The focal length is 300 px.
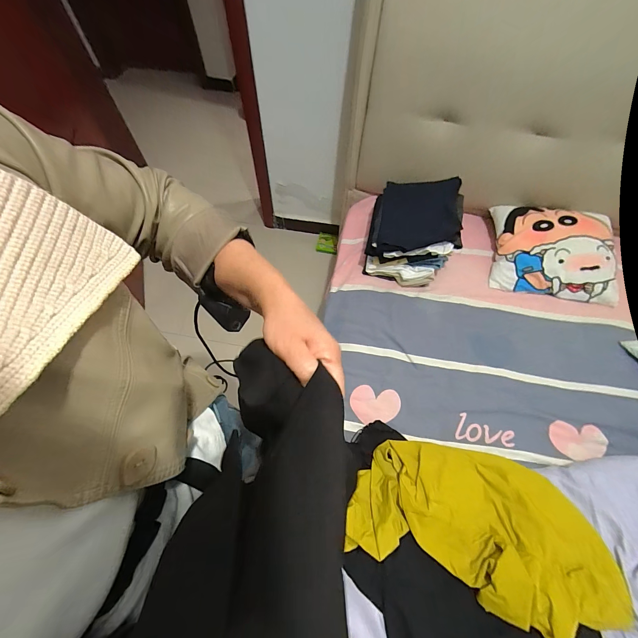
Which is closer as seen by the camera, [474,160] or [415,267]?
[415,267]

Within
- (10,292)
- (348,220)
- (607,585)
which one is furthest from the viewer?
(348,220)

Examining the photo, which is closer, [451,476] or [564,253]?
[451,476]

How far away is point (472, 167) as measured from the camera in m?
1.46

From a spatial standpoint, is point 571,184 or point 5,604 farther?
point 571,184

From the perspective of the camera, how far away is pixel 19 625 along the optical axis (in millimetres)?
168

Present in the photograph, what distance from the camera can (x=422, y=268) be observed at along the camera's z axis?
1.01 metres

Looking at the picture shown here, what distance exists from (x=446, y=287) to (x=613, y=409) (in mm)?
578

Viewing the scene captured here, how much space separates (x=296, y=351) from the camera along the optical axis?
238mm

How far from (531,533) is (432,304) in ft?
2.13

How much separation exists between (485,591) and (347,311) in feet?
2.45

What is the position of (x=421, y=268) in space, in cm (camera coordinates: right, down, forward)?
(34.8, -17.2, 101.0)

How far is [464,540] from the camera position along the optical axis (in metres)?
0.62

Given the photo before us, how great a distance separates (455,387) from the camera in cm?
88.5

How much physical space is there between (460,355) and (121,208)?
3.117 feet

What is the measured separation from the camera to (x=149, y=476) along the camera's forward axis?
233 millimetres

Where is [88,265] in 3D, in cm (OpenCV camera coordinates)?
(-14.3, -3.3, 18.4)

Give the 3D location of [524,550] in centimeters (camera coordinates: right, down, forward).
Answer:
(40.8, 45.9, 58.7)

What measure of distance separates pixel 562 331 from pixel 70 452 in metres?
1.29

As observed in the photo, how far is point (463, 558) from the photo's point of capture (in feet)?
1.97

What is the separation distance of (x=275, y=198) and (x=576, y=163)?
1421mm

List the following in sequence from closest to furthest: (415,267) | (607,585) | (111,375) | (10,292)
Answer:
(10,292) → (111,375) → (607,585) → (415,267)

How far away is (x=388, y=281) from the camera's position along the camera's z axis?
1072 millimetres
